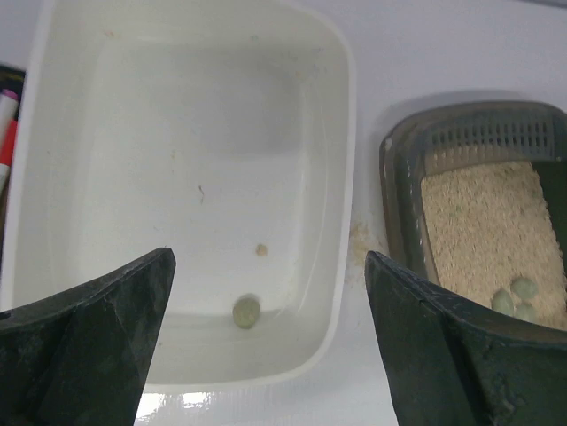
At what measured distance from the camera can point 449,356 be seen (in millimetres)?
76

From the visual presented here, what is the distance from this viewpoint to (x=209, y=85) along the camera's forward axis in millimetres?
379

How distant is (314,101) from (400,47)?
150 mm

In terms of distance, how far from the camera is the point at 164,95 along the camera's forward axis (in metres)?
0.367

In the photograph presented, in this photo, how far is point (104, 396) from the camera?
94 millimetres

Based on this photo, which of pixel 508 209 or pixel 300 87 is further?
pixel 508 209

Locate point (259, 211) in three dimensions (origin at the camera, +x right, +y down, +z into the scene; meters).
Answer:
(-0.026, -0.004, 0.387)

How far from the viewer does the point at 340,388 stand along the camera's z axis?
0.402 metres

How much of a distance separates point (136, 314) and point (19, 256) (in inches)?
8.75

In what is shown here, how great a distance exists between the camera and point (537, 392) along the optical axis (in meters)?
0.054

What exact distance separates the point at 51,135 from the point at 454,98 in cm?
46.7

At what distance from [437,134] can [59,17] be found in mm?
375

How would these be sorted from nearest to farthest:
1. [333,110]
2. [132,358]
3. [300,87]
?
[132,358]
[333,110]
[300,87]

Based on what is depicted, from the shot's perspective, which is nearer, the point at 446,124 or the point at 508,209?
the point at 446,124

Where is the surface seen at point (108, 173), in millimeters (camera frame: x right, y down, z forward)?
(-177, -43, 352)

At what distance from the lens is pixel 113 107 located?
35.5cm

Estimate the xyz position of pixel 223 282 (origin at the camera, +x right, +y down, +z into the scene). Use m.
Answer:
(-0.063, 0.072, 0.374)

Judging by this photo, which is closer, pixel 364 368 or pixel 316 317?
pixel 316 317

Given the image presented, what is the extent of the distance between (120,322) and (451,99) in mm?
484

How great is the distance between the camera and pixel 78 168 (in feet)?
1.129

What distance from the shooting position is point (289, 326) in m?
0.372

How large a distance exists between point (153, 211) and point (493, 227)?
16.29 inches

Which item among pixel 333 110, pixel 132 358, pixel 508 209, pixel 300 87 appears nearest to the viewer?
pixel 132 358
